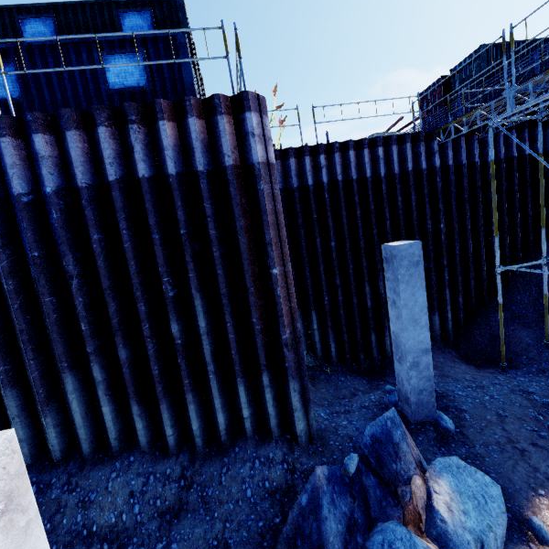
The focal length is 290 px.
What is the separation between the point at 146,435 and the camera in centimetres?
576

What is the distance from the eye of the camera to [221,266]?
17.9 ft

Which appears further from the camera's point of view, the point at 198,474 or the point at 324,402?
the point at 324,402

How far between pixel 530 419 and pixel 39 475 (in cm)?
1011

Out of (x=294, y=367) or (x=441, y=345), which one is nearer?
(x=294, y=367)

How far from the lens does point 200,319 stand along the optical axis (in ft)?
18.2

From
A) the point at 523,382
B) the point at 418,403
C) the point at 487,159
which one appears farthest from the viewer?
the point at 487,159

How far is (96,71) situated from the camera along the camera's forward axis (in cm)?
696

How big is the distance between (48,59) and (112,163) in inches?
172

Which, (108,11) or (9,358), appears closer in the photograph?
(9,358)

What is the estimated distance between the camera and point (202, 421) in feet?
19.4

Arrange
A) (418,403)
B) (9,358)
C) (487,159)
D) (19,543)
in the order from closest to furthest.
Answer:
(19,543) → (9,358) → (418,403) → (487,159)

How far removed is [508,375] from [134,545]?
32.2 ft

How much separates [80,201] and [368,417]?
7.72 meters

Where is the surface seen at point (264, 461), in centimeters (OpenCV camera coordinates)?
(-18, 361, 576)

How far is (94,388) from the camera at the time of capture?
5.56 meters

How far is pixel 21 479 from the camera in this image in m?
1.42

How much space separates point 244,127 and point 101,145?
8.04 ft

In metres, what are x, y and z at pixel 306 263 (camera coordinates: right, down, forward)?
(1.06, -0.36, 9.73)

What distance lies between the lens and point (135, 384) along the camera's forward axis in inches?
221

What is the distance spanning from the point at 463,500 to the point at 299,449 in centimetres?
289

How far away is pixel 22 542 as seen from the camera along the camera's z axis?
4.52ft

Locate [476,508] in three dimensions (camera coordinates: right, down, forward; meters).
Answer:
(2.91, 3.36, 4.24)
